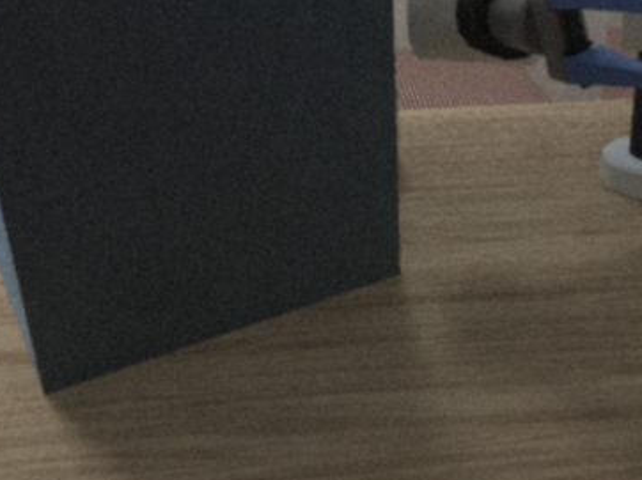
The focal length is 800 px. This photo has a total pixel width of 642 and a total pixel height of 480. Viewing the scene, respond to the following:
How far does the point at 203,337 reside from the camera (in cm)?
63.8

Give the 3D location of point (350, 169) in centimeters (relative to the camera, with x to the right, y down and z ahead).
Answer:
(2.4, -5.8, 64.4)

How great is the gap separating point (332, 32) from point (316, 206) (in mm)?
139

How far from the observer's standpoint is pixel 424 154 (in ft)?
3.180

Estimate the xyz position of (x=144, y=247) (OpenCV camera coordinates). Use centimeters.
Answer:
(-12.6, 0.4, 58.5)

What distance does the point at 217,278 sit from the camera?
0.624 m

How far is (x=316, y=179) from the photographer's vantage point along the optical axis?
632mm

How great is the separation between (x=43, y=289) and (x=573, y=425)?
36.5cm

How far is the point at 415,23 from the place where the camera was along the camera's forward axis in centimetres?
66.4

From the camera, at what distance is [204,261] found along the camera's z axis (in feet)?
2.010

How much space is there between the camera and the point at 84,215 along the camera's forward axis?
0.554 metres

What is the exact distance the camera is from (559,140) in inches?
38.83

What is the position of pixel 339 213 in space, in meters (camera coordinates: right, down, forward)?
(0.015, -0.022, 0.656)

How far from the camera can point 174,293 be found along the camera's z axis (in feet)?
2.005
